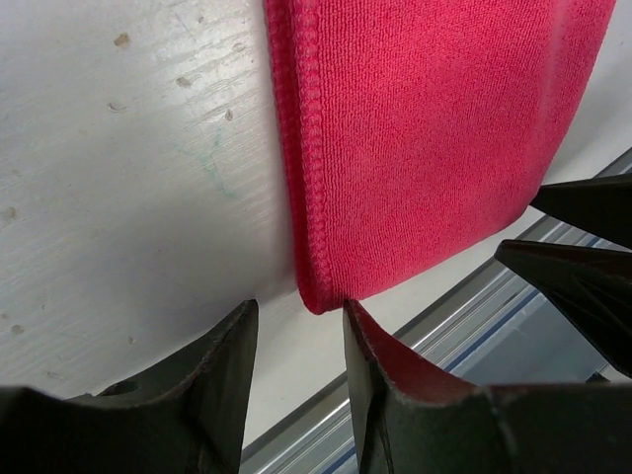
Query: Give the pixel coordinates of a pink towel.
Result: (434, 138)
Query: Give a pixel on a metal rail, and its distance along the optical axis in centimeters.
Result: (474, 326), 28.4 cm
